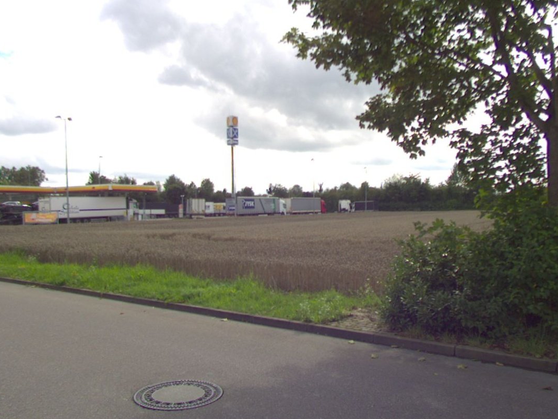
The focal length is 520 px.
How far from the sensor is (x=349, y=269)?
9.34 m

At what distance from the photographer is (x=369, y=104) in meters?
7.66

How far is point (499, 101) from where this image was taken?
7.08m

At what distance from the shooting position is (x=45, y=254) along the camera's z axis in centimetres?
1555

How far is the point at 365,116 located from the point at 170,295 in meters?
4.58

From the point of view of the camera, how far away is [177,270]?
11.8 meters

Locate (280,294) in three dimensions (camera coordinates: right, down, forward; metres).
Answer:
(0.02, 1.47, 9.26)

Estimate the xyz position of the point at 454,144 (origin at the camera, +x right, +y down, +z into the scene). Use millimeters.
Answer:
(2434, -866, 7325)

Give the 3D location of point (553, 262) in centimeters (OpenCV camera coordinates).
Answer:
(286, 54, 550)

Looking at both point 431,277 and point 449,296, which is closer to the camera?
point 449,296

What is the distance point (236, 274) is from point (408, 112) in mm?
5502

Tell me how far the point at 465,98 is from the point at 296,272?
14.3ft

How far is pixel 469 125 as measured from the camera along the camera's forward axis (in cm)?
722

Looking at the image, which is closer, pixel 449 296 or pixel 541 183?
pixel 449 296

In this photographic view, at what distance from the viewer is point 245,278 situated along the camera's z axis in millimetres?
10140

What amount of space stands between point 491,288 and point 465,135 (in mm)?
2262

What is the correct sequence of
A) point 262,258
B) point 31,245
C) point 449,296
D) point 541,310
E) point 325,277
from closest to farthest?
point 541,310 < point 449,296 < point 325,277 < point 262,258 < point 31,245

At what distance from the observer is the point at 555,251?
5.56 meters

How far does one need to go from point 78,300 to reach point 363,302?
17.2 feet

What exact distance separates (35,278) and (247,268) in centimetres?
537

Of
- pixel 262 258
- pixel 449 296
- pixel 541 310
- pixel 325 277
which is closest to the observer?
pixel 541 310

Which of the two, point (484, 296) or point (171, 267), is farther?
point (171, 267)

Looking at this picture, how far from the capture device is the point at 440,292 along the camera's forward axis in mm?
6744
